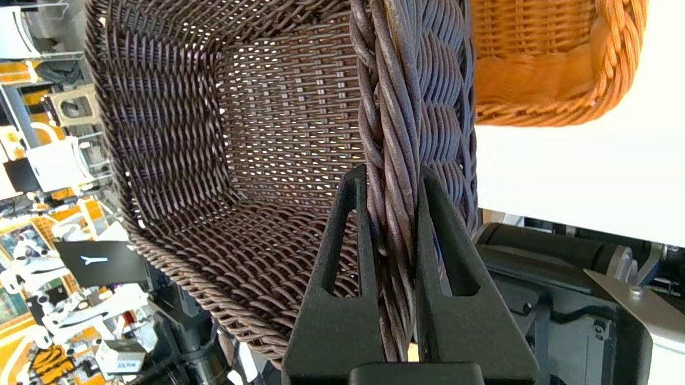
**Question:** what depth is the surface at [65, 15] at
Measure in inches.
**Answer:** The depth is 177.6 inches.

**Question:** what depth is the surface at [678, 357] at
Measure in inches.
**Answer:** The depth is 10.4 inches.

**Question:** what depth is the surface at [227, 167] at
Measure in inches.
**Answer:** The depth is 14.4 inches.

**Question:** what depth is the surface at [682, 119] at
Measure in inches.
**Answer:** The depth is 10.1 inches.

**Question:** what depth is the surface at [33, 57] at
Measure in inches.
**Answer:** The depth is 157.4 inches.

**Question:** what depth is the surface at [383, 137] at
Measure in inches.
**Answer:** The depth is 4.7 inches.

